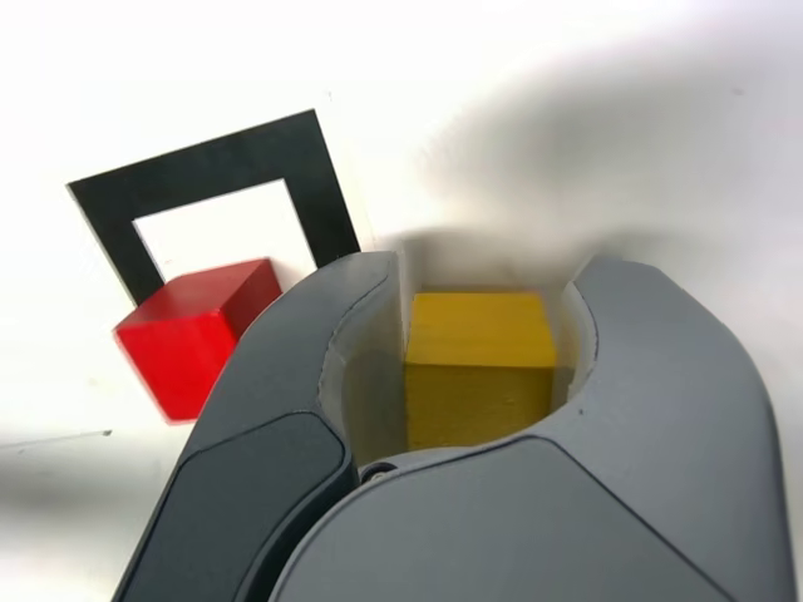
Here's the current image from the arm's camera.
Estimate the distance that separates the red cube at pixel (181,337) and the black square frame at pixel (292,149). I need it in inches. Estimated: 2.8 inches.
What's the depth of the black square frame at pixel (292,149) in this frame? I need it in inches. It's 6.4 inches away.
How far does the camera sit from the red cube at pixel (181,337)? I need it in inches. It's about 6.0 inches away.
